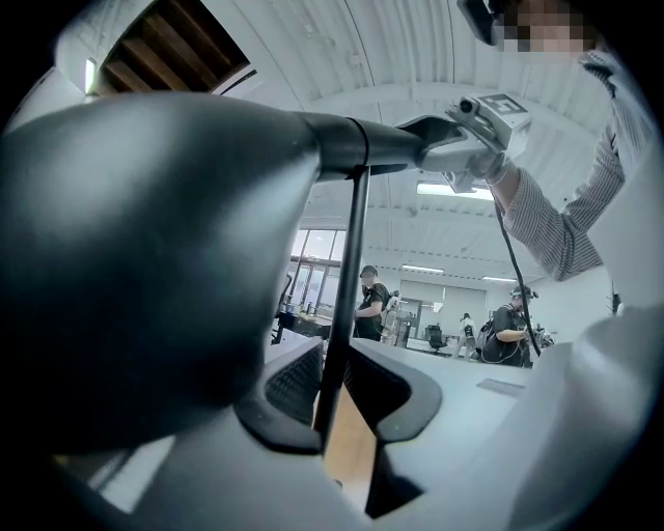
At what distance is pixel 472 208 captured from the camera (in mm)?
2015

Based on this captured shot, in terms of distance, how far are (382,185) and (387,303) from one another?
5.853 feet

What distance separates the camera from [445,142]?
0.125 m

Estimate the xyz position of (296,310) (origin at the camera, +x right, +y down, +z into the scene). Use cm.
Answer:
(-37.7, 49.6, 158.1)

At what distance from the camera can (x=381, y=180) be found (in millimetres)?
2150

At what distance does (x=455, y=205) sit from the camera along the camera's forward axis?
210.6 centimetres

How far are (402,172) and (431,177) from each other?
1.366ft

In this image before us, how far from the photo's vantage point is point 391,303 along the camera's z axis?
1555 millimetres

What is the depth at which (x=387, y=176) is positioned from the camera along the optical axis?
203.1cm

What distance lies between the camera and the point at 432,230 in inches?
114.74

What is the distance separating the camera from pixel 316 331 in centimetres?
139.3

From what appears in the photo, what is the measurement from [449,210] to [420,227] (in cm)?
74.0

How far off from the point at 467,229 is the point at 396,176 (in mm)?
1915

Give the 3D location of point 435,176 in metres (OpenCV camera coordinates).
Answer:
(1.406, -1.185, 1.749)
